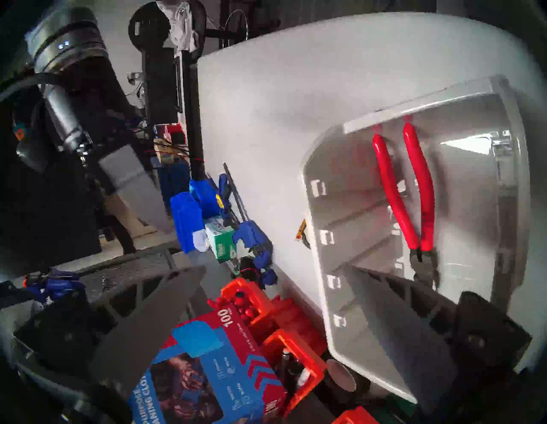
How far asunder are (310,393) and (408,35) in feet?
1.944

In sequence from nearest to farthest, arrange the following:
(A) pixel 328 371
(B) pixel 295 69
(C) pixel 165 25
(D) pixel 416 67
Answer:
1. (D) pixel 416 67
2. (B) pixel 295 69
3. (A) pixel 328 371
4. (C) pixel 165 25

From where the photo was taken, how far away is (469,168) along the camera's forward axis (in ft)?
0.541

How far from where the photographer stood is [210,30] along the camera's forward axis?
1.417 m

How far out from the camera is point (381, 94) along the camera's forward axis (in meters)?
0.217

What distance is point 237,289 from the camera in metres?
0.429

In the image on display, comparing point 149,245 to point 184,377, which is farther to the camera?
point 149,245

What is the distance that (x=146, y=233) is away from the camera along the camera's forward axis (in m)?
1.000

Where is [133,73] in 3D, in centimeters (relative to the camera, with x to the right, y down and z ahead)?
(-119.4, -118.3, 151.1)

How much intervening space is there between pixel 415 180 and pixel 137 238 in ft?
3.714

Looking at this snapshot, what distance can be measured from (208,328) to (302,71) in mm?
441

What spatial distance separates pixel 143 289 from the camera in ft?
0.245

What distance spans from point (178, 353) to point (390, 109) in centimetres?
40.4

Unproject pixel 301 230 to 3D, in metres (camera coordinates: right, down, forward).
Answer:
(0.043, 0.028, 0.310)

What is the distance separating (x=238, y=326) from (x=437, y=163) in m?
0.367

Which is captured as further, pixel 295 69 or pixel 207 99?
pixel 207 99

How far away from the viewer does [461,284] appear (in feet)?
0.626

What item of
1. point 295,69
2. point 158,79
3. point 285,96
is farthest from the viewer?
point 158,79

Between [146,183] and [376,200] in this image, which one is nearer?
[146,183]

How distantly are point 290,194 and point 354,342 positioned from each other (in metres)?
0.266

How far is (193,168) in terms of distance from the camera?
0.936 meters

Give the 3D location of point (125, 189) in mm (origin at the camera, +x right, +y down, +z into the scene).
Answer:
(-106, -16, 140)

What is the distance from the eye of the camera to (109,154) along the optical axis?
0.126 metres
